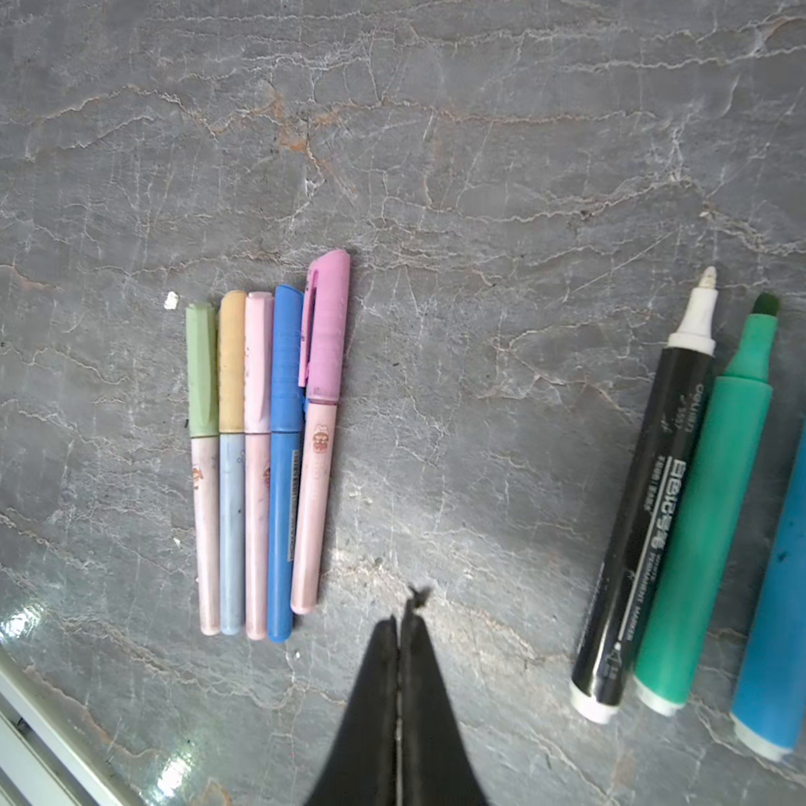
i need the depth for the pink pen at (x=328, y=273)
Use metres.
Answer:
0.185 metres.
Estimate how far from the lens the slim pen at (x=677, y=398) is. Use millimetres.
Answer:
140 millimetres.
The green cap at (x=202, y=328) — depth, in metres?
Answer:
0.201 metres.
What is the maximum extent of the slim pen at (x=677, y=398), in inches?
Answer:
5.4 inches.
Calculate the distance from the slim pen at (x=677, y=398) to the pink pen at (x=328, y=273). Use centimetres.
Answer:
13.1 centimetres.
